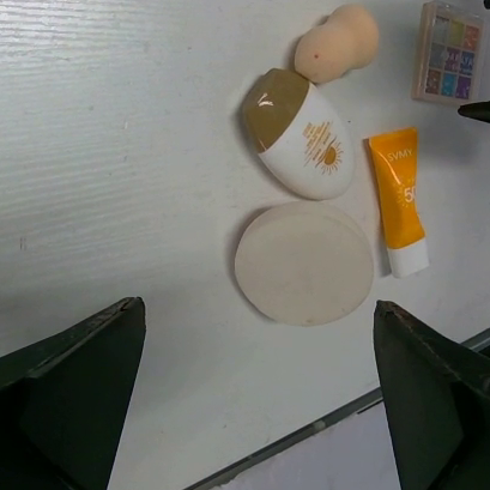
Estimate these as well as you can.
- When pixel columns are numbered from the left, which object has the smaller column index, the round compact or the palette?
- the round compact
- Of the gripper's right or left sides in the wrist camera view, which one has the palette?
- right
